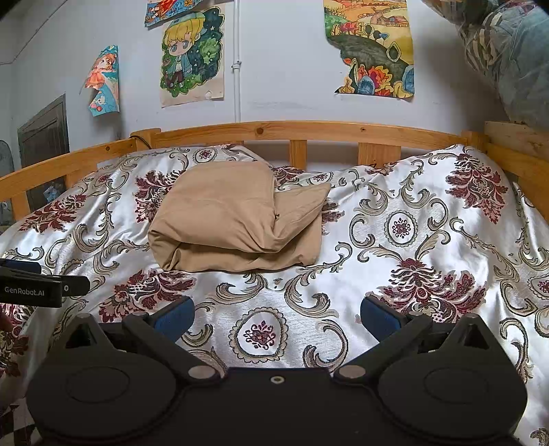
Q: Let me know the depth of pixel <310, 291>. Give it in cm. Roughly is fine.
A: 32 centimetres
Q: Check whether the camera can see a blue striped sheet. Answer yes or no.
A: No
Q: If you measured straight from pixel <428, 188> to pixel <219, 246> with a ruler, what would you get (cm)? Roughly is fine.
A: 40 centimetres
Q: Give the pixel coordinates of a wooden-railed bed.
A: <309, 128>
